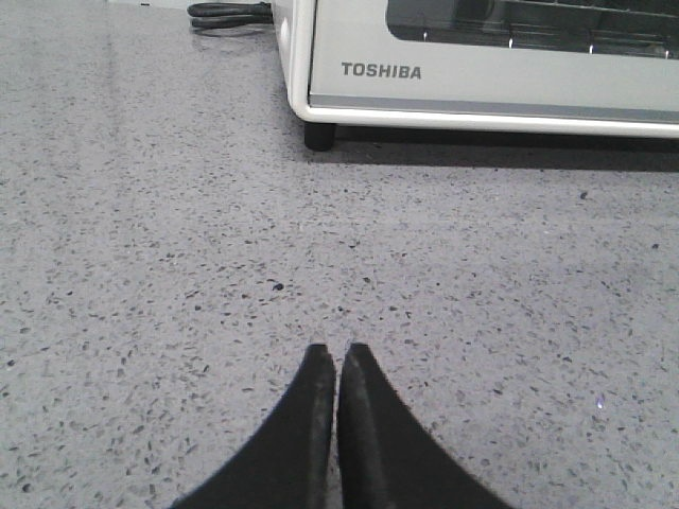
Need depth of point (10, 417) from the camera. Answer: Approx. 0.149 metres.
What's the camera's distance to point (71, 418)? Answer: Approx. 0.150 metres.
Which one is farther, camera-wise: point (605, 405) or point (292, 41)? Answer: Point (292, 41).
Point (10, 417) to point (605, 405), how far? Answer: Approx. 0.179 metres.
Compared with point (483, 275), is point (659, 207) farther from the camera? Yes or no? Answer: Yes.
